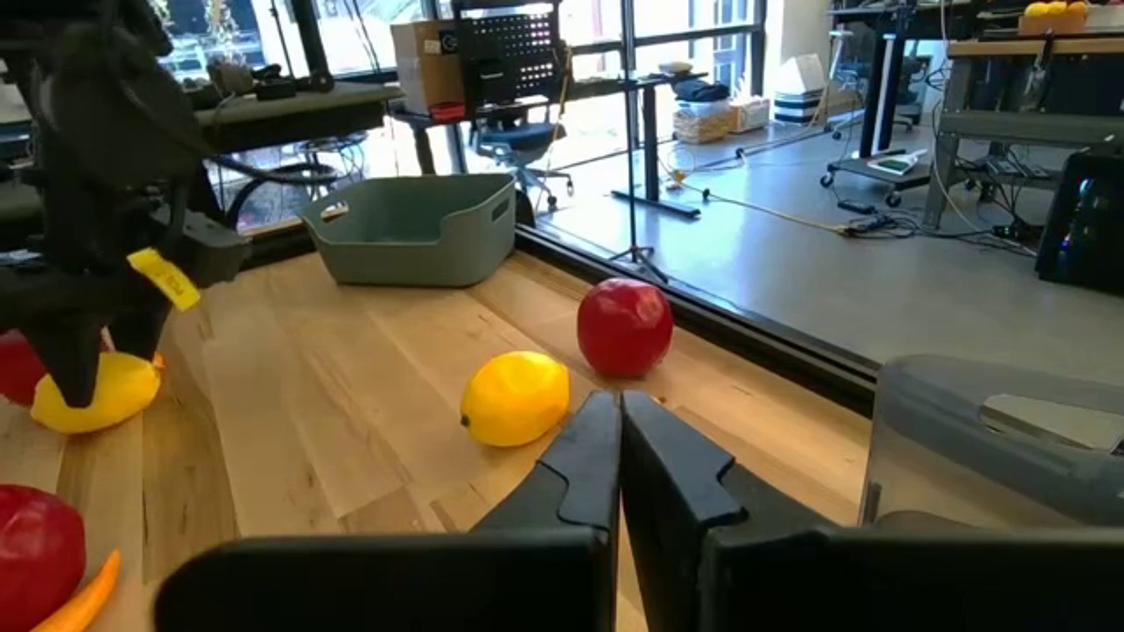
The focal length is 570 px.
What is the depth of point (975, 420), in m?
0.237
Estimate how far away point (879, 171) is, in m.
3.425
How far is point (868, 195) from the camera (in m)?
3.372
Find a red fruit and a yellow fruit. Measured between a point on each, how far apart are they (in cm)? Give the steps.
Red fruit: at (626, 325), depth ~ 36.8 cm
Yellow fruit: at (517, 394), depth ~ 31.8 cm
Gap across the image ~ 7.5 cm
Depth gap = 36.8 - 31.8 = 5.0 cm
Total distance = sqrt(gap across the image**2 + depth gap**2) = sqrt(7.5**2 + 5.0**2) = 9.0 cm
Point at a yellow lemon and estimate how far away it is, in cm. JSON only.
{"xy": [127, 387], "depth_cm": 38.9}
